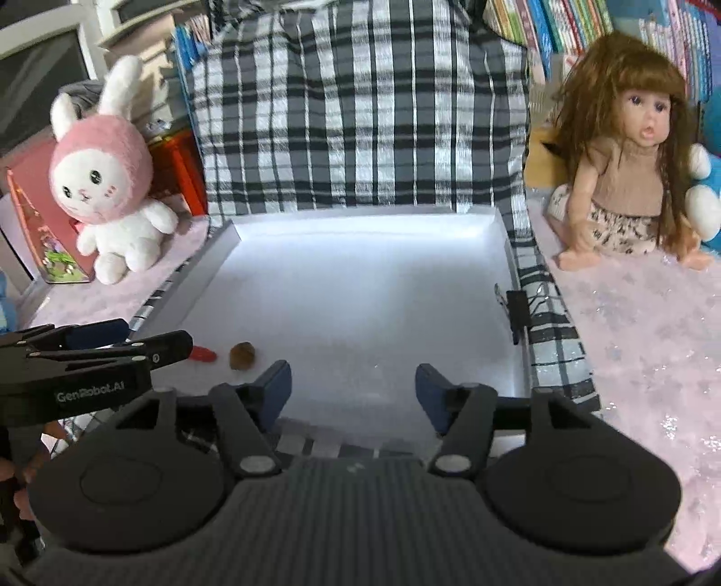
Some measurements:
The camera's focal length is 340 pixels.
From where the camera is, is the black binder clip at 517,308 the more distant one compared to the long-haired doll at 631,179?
No
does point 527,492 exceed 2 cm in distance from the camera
Yes
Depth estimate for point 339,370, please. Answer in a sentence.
From where the picture was taken, point 339,370 is about 23.5 cm away.
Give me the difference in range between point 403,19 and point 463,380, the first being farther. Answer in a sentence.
Point 403,19 sits deeper in the scene than point 463,380, by 5.9 cm.
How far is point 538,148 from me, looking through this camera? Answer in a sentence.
The distance from the camera to point 538,148 is 33.2 cm.
